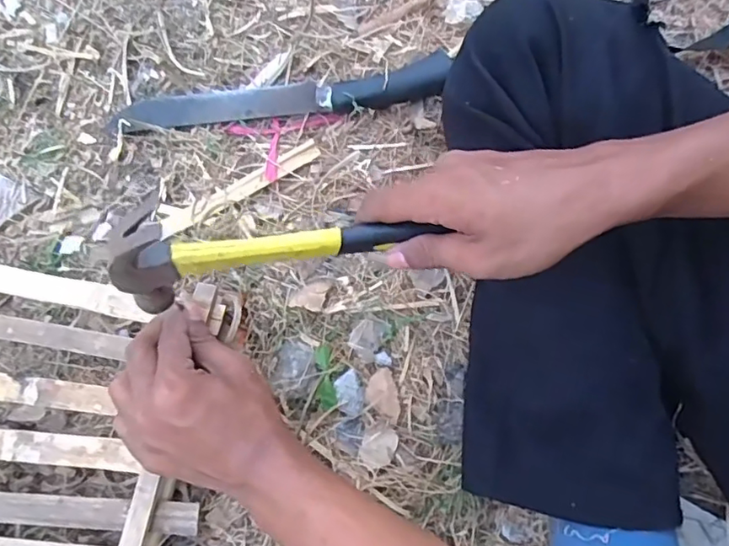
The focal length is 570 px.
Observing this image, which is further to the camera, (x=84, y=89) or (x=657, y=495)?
(x=84, y=89)

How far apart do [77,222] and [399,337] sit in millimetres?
281

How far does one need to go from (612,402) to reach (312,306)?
0.223 meters

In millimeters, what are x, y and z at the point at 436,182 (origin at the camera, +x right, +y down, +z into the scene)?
(38, -47, 298)

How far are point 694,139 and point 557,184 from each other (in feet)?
0.230

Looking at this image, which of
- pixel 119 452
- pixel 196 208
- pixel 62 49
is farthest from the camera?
pixel 62 49

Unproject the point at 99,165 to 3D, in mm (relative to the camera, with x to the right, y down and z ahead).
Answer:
(-226, -92, 488)

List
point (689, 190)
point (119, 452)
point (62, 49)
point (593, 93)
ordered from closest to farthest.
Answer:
1. point (689, 190)
2. point (593, 93)
3. point (119, 452)
4. point (62, 49)

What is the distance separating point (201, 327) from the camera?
0.387 meters

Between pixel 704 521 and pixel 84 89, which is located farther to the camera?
pixel 84 89

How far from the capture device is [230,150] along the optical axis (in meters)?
0.485

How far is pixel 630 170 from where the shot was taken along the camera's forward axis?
279 mm

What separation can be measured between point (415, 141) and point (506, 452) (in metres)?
0.257

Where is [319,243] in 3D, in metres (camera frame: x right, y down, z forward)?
(-0.026, -0.017, 0.328)

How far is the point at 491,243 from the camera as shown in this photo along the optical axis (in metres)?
0.291

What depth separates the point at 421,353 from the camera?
17.48 inches

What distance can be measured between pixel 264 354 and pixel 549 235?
0.237 metres

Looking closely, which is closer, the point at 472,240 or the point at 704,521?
the point at 472,240

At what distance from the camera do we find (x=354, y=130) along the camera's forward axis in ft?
1.594

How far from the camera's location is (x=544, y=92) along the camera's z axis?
0.353m

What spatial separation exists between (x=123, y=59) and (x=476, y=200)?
38.4cm

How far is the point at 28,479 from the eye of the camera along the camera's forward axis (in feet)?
1.397

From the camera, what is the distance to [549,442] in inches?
14.69
